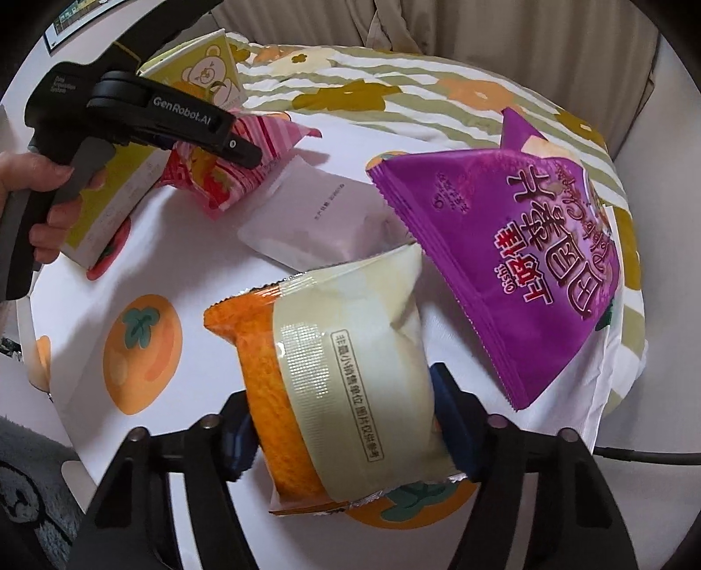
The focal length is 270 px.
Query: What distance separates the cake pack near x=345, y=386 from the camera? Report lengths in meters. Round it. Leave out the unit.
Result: 0.08
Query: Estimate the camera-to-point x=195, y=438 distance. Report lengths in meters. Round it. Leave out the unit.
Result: 0.06
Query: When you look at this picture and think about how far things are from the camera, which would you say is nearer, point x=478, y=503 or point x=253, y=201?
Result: point x=478, y=503
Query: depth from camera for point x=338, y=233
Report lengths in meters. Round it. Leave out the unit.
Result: 0.13
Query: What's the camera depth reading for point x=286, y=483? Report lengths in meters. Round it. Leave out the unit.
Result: 0.07
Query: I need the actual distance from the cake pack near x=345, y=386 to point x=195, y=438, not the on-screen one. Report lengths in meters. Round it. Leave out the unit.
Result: 0.05
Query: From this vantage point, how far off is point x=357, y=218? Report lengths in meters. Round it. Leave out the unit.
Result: 0.14
